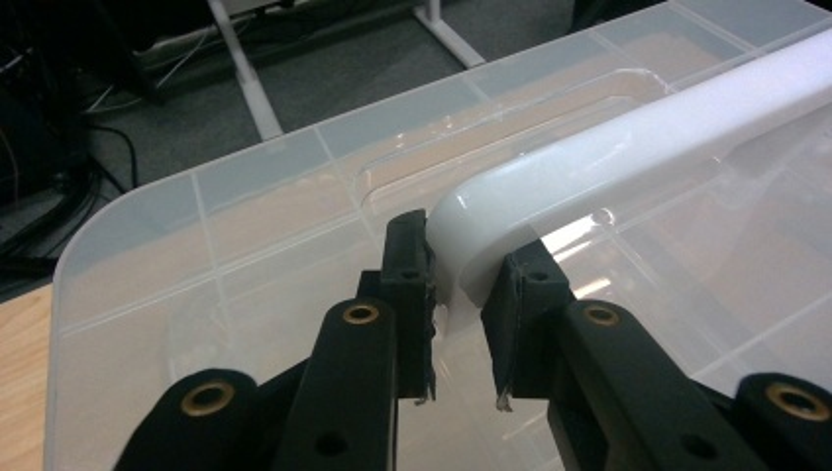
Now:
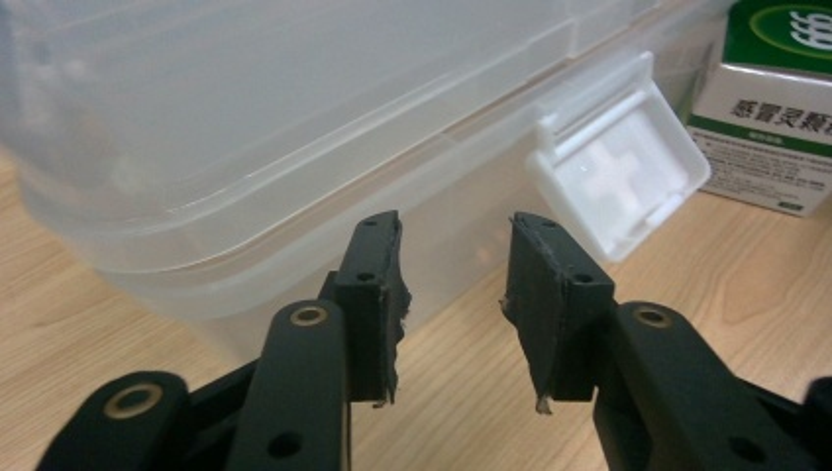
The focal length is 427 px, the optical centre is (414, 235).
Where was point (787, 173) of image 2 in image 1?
out of view
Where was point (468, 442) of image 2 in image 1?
out of view
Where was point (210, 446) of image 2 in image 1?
on the gripper
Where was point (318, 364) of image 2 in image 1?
on the gripper
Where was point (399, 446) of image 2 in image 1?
out of view
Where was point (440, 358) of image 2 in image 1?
out of view
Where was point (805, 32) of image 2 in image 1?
out of view
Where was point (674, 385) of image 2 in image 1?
on the gripper
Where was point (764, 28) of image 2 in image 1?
out of view
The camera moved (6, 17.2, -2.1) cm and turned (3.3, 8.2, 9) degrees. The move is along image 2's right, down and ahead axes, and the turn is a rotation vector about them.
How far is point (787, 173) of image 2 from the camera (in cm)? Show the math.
In image 1: out of view, so can't triangulate
Depth ≈ 21.5 cm
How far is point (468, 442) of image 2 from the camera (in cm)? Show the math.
In image 1: out of view, so can't triangulate
Depth ≈ 16.8 cm
